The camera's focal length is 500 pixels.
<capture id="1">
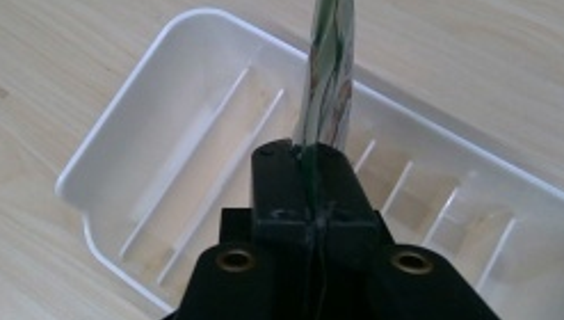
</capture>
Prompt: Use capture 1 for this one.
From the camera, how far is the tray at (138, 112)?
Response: roughly 26.0 centimeters

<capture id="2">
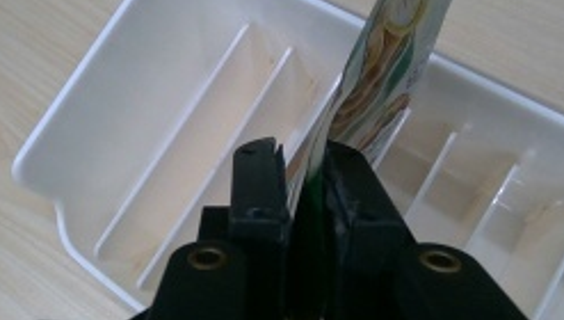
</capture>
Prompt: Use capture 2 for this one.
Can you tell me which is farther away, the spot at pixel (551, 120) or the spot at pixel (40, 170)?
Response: the spot at pixel (40, 170)

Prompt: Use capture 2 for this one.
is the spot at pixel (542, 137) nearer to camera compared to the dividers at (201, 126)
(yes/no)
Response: yes

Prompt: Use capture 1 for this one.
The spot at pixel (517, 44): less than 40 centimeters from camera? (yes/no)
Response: yes

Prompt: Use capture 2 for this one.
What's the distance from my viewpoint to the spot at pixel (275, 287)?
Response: roughly 7.8 centimeters

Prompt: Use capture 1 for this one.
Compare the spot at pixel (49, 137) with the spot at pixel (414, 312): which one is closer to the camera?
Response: the spot at pixel (414, 312)

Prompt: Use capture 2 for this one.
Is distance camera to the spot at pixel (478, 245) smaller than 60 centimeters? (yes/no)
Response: yes

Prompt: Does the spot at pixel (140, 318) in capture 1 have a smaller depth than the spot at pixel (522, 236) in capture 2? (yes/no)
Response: no

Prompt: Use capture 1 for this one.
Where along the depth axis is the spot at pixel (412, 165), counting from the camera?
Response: roughly 27.1 centimeters

